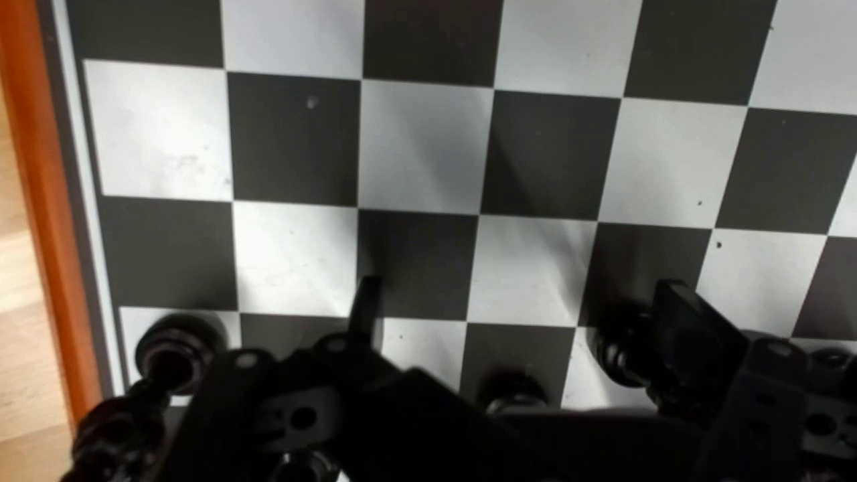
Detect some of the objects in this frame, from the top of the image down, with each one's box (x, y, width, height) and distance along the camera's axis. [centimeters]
- chessboard: [52, 0, 805, 409], 15.9 cm
- black chess piece: [62, 313, 164, 169], 12.8 cm
- black chess piece: [476, 370, 72, 45], 17.9 cm

